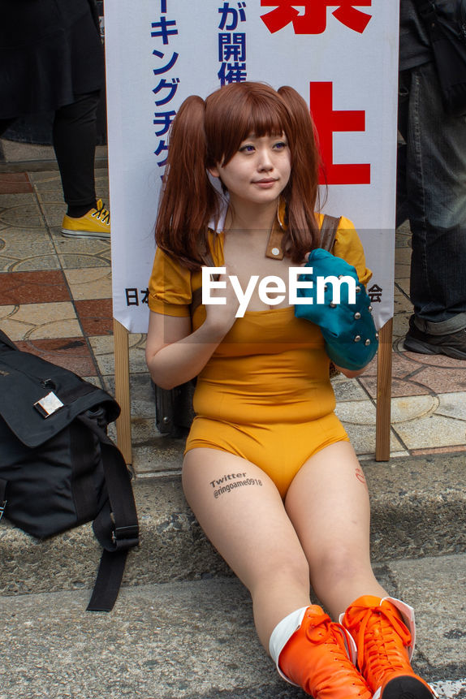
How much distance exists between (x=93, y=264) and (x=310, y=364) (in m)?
2.00

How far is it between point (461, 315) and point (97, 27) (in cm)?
221

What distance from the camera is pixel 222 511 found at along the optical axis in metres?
2.53

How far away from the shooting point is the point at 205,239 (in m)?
2.69

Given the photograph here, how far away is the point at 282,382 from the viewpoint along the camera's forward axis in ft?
8.90

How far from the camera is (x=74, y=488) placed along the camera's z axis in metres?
2.76

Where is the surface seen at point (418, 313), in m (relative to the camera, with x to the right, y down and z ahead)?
(0.64, -0.12, 3.78)

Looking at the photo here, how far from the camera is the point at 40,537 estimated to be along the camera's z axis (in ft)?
9.06

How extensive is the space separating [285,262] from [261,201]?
178 mm

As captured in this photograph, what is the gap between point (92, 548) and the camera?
111 inches

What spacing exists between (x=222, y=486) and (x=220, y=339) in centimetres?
34

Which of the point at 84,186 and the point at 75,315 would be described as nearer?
the point at 75,315

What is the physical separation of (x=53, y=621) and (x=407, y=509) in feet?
3.09

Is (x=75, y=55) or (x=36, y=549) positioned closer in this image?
(x=36, y=549)

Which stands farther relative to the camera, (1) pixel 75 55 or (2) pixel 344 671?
(1) pixel 75 55

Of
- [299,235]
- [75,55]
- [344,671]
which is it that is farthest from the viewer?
[75,55]

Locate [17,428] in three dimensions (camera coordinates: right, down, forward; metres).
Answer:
(-0.52, 0.19, 2.69)

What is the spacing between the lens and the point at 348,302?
2540 millimetres

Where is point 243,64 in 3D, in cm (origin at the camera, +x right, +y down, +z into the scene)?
(3, -73, 278)

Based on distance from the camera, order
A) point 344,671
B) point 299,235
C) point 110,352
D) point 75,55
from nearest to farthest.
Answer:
point 344,671 → point 299,235 → point 110,352 → point 75,55

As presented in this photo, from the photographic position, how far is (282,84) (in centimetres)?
282

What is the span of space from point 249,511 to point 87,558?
21.5 inches

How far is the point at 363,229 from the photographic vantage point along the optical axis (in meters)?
2.97
